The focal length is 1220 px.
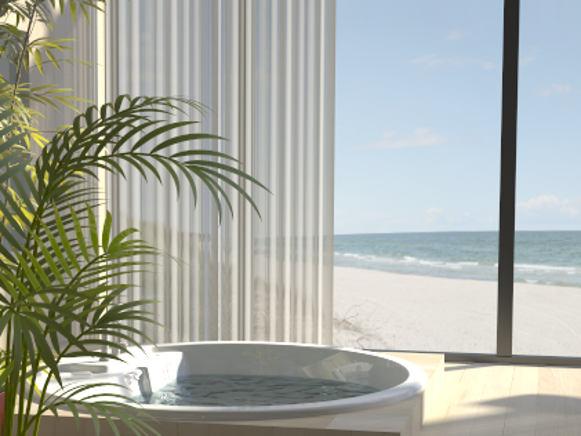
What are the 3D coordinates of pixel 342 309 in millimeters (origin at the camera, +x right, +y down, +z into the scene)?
(703, 1228, 16267)

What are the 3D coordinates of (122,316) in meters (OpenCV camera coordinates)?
(-0.39, 0.23, 2.81)

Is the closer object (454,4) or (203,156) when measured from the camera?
(203,156)

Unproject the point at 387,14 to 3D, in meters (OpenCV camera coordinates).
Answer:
(1.27, -2.67, 16.11)

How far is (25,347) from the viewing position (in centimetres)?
268

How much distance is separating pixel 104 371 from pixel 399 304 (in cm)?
1149

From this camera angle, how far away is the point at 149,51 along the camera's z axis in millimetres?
6267

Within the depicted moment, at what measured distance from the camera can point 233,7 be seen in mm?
6139

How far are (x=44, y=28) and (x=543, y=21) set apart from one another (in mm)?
11329

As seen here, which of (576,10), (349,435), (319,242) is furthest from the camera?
(576,10)

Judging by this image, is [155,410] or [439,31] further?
[439,31]

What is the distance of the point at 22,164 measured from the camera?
109 inches

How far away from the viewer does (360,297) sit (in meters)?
16.3

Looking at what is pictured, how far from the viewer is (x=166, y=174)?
20.6ft

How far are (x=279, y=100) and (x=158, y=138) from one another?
651 mm

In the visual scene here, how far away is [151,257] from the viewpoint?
632cm

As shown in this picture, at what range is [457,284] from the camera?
16245 mm

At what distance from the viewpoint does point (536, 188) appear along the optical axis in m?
16.0

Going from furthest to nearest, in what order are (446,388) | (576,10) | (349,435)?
(576,10) > (446,388) > (349,435)

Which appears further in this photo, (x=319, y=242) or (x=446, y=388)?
(x=319, y=242)

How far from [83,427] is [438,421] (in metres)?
1.39

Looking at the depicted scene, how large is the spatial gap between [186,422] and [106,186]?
95.1 inches

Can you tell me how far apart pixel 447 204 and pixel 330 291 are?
1030cm
